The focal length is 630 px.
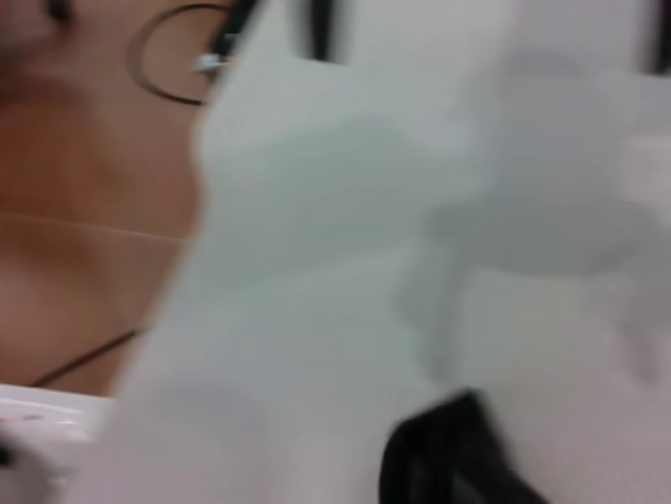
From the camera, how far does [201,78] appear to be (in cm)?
155.9

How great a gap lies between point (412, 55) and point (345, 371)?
0.612 ft

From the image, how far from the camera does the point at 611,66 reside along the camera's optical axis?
1.088 ft

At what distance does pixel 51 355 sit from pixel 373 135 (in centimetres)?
104.3

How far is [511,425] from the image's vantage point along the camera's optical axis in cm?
23.4

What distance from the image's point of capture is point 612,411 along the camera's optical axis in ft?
0.772

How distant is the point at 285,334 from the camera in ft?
0.849

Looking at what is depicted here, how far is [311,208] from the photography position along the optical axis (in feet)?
0.964

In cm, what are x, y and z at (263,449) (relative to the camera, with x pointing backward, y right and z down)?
(-23.3, -2.9, 7.2)

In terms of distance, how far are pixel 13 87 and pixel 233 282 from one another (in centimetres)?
159.0

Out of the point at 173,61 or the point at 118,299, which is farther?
the point at 173,61

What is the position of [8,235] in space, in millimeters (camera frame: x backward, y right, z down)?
(-1337, -695, -37)

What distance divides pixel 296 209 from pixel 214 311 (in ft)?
0.202

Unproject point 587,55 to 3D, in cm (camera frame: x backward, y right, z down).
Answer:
(-33.8, 12.9, -10.4)

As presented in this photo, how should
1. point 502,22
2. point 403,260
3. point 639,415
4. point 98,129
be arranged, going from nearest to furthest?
point 639,415 → point 403,260 → point 502,22 → point 98,129

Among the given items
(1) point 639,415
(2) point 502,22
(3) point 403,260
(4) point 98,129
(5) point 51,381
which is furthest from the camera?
(4) point 98,129

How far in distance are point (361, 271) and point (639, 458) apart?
12.5 centimetres

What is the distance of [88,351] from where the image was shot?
1.175 m

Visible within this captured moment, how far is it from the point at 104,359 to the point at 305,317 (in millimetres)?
1006

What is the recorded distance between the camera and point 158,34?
1.673m

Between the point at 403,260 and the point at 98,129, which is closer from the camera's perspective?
the point at 403,260

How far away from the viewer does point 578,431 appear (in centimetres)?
23.2

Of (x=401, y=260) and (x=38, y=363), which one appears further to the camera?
(x=38, y=363)
